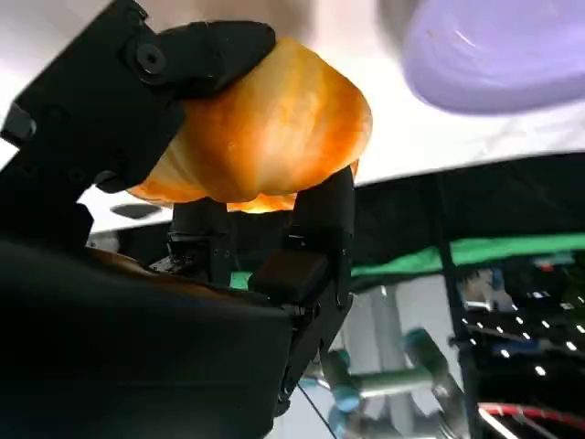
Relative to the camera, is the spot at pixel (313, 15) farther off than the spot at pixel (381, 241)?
No
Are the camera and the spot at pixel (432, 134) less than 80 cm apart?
Yes
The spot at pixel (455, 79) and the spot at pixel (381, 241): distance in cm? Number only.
54.8
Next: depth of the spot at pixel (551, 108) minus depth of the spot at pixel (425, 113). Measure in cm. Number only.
-4.9
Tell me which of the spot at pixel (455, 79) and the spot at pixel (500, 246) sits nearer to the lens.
spot at pixel (455, 79)
